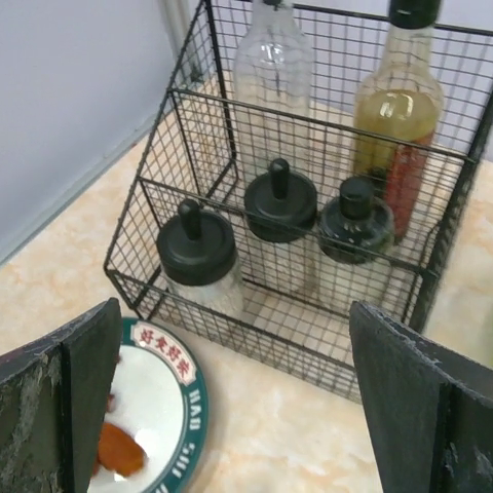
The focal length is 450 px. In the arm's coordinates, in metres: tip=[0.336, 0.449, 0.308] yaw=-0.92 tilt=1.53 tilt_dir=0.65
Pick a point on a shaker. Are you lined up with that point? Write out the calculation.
Shaker: at (280, 195)
Spot straight below the gripper: (275, 480)
Error right in the picture ≈ 0.019 m
Error up in the picture ≈ 0.177 m
Picture right, in the arm's axes = (cos(yaw), sin(yaw)) = (cos(-0.92), sin(-0.92)) = (0.606, -0.796)
Picture up, in the arm's axes = (-sin(yaw), cos(yaw)) = (0.796, 0.606)
Move = error right × picture right + error up × picture up = 0.019 × (0.606, -0.796) + 0.177 × (0.796, 0.606) = (0.152, 0.092) m
New position = tip + move = (0.336, 0.449) + (0.152, 0.092) = (0.488, 0.541) m
Length of the move = √(0.152² + 0.092²) = 0.178 m
Lined up (within 0.02 m)? 0.178 ≥ 0.02, so no
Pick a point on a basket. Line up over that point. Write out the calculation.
Basket: at (287, 341)
Spot straight below the gripper: (275, 480)
Error right in the picture ≈ 0.017 m
Error up in the picture ≈ 0.088 m
Picture right, in the arm's axes = (cos(yaw), sin(yaw)) = (cos(-0.92), sin(-0.92)) = (0.606, -0.796)
Picture up, in the arm's axes = (-sin(yaw), cos(yaw)) = (0.796, 0.606)
Move = error right × picture right + error up × picture up = 0.017 × (0.606, -0.796) + 0.088 × (0.796, 0.606) = (0.080, 0.040) m
New position = tip + move = (0.336, 0.449) + (0.080, 0.040) = (0.416, 0.489) m
Length of the move = √(0.080² + 0.040²) = 0.089 m
Lined up before the move (within 0.02 m)? 0.089 ≥ 0.02, so no
